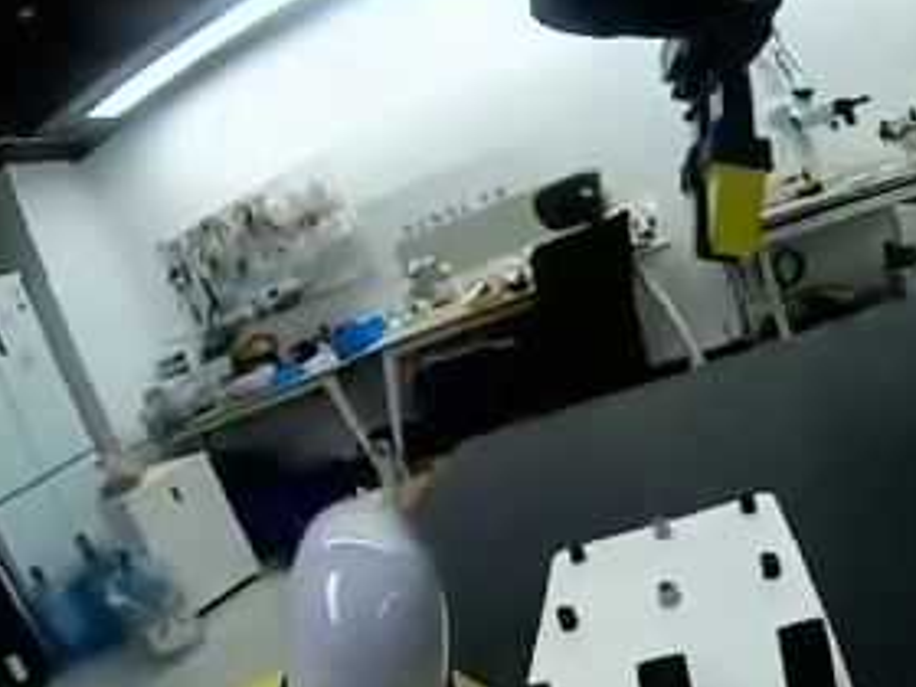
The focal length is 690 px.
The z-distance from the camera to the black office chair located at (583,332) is 2.11 metres.
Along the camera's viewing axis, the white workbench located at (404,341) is 2.87 metres out.
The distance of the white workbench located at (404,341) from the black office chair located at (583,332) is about 0.93 metres.
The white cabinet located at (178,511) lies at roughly 2.82 metres from the camera.
